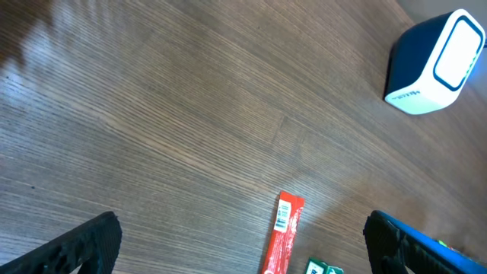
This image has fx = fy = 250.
gap between jaw tips and the red packet at (x=283, y=237)? [centimeters]
19.9cm

what's the side-to-side gap from the fingers to the scanner at (x=434, y=65)
[centimeters]
right by 24.7cm

With 61cm more along my pointing direction, would I still be short of the scanner at (x=434, y=65)? Answer yes or no.
no

What vertical jog, in the gripper frame, puts the fingertips in line with the scanner at (x=434, y=65)? [centimeters]
up by 1.7cm

